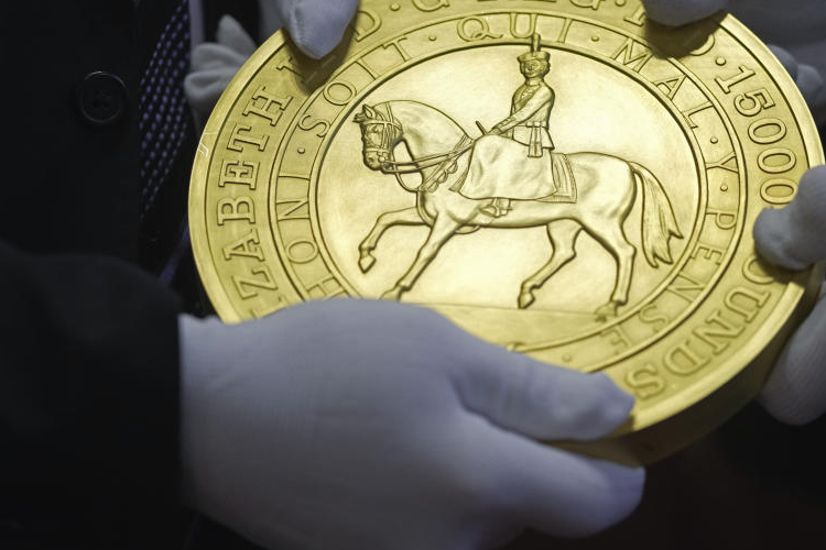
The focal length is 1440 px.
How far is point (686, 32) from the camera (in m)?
0.495
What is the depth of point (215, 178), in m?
0.463
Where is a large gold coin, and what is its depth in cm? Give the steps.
Pixel: (524, 178)
Endpoints: (216, 112), (815, 275)
Apparent span = sqrt((815 - 216)**2 + (275 - 112)**2) = 621 px
Real span ~ 20.1 cm
Distance = focal length * real span / apparent span = 1440 * 20.1 / 621 = 46.6 cm
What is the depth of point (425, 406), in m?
0.394
